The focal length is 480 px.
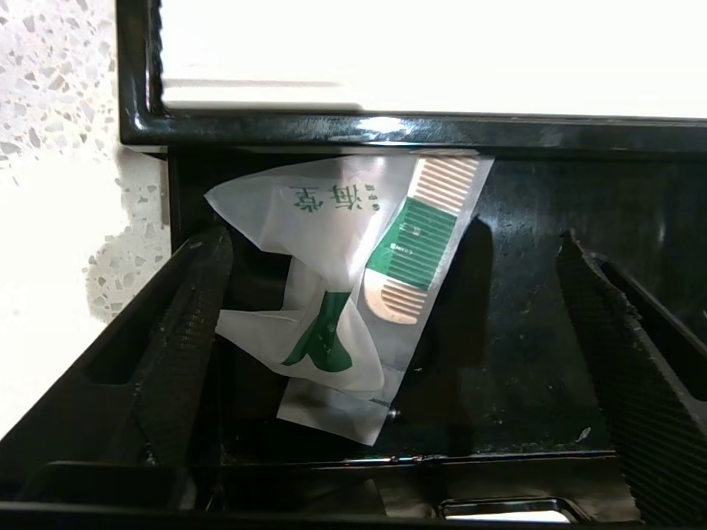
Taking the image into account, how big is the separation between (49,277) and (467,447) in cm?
17.0

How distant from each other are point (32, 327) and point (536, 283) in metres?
0.189

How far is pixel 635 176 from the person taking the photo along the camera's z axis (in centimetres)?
17.7

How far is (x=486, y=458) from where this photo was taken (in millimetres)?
184

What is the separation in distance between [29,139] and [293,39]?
11.5 cm

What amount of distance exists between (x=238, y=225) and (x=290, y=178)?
0.077 ft

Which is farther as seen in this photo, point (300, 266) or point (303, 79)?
point (300, 266)

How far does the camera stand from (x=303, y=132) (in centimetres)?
12.6

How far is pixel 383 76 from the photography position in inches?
4.93

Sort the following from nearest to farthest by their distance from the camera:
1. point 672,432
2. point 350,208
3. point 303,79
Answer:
point 672,432
point 303,79
point 350,208

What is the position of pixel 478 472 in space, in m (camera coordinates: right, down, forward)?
(0.047, 0.078, 0.178)

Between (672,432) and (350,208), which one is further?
(350,208)

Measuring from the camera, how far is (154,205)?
17.9 centimetres

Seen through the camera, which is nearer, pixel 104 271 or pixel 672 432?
pixel 672 432

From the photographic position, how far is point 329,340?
0.556ft

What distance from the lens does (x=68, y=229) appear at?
17.7 cm

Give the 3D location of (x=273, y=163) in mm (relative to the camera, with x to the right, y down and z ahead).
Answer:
(-27, -34, 161)

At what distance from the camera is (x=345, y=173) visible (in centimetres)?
15.8

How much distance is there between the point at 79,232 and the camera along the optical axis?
17.8cm

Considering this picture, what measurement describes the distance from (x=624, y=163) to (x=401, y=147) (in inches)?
3.86

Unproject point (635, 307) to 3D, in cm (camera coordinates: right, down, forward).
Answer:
(5.6, 0.8, 9.4)

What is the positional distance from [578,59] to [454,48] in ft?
0.107

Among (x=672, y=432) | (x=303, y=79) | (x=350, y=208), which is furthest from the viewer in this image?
(x=350, y=208)
